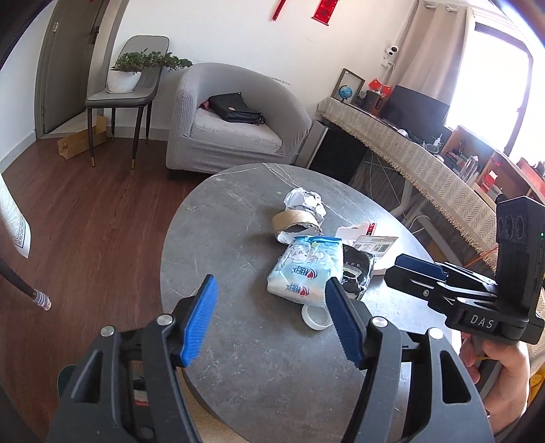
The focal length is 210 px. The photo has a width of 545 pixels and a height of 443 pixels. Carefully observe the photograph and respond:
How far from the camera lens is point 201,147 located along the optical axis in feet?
3.00

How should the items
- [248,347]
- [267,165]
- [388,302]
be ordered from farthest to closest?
[267,165] > [388,302] > [248,347]

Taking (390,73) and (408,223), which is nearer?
(408,223)

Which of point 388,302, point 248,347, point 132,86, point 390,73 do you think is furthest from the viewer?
point 390,73

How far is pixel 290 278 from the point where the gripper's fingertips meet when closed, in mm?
43

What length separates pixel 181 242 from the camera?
0.596ft

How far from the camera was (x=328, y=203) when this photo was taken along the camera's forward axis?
34.4cm

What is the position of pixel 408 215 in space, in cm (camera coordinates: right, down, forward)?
(86.4, -6.3, 110.4)

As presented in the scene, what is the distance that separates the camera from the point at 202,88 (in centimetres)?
99.7

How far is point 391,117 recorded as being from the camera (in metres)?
1.34

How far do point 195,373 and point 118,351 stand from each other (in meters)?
0.07

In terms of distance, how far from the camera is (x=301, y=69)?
4.113 ft

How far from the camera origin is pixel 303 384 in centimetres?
12.3

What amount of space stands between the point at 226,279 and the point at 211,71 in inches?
52.79

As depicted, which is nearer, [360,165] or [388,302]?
[388,302]

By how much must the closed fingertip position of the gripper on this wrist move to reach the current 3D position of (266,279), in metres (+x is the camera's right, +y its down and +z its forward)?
(-0.004, 0.014, 0.057)

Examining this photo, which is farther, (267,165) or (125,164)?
(125,164)

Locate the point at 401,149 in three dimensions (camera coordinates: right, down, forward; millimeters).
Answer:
(676, -396, 878)

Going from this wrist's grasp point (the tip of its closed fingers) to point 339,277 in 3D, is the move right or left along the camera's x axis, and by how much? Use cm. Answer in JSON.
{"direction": "right", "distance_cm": 5.7}

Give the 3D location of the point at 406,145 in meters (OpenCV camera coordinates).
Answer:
(0.693, -0.409, 0.847)

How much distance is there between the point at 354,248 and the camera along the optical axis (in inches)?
8.58

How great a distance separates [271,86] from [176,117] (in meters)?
0.69

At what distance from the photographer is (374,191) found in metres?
1.55

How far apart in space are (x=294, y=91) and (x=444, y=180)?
1.25m

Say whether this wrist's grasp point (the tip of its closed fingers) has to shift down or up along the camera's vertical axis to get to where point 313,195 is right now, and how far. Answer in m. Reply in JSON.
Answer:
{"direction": "up", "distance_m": 0.074}

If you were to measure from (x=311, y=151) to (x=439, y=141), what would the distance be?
973 mm

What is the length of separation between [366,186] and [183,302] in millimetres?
1804
